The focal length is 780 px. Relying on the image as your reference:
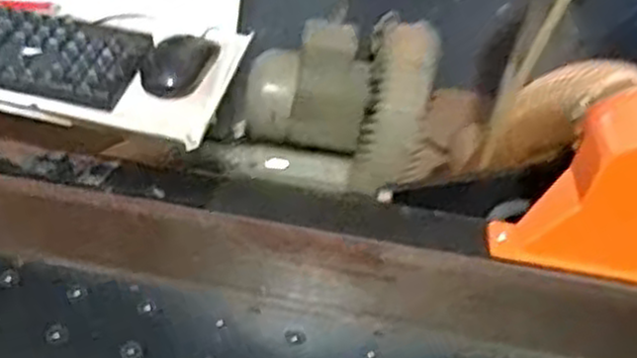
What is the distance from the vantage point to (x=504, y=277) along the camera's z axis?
749 mm

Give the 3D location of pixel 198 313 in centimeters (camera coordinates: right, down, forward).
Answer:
(-11.9, 13.2, 75.0)

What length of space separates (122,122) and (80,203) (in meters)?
0.091

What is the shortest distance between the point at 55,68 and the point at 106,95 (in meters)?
0.064

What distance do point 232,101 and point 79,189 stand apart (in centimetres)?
85.8

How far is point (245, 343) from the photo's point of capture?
0.732 meters

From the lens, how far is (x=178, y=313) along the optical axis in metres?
0.748

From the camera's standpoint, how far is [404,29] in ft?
5.202

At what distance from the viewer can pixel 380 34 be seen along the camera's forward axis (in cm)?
158.9

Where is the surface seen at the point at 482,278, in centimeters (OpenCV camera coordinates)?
(14.7, 9.3, 75.1)

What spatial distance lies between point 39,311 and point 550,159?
1.918 feet

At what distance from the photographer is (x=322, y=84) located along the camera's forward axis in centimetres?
160.7

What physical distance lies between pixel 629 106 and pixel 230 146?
1010 millimetres

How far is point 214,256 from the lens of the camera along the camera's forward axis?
753 mm

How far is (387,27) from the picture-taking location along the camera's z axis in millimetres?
1592

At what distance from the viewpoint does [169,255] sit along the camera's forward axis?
0.762m

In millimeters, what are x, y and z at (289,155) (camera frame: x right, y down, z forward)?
(-68, -48, 1679)
